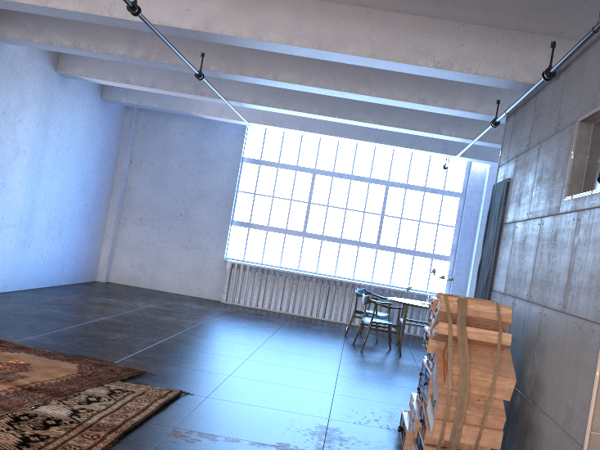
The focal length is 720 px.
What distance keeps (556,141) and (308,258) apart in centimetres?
942

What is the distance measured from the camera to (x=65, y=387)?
19.3 feet

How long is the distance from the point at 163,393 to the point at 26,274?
6394 millimetres

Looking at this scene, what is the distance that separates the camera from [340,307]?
569 inches

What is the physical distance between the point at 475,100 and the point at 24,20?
233 inches

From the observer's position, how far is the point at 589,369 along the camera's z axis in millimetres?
4058

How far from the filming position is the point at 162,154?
15108 mm

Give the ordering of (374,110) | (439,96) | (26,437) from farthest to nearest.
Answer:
(374,110) > (439,96) > (26,437)

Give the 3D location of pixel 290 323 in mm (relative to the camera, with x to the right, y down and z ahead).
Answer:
(-156, 1770, 12996)

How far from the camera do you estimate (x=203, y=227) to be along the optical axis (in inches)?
590

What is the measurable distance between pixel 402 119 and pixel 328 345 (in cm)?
366

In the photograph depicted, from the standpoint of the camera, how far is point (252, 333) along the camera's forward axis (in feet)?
36.0

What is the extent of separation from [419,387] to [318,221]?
28.1 ft

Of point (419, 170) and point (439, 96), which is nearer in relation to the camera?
point (439, 96)

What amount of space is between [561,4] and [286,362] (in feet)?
16.7

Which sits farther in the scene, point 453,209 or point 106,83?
point 453,209

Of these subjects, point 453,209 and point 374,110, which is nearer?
point 374,110

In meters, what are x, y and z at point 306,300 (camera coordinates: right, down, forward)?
(0.14, 1.52, 14.55)

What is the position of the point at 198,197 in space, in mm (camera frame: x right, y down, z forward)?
(-2075, -560, 15011)

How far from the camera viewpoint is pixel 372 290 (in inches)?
571

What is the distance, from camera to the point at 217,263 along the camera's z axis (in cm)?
1493

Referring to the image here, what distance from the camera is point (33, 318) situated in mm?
9176

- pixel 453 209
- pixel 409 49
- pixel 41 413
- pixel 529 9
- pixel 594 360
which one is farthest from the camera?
pixel 453 209
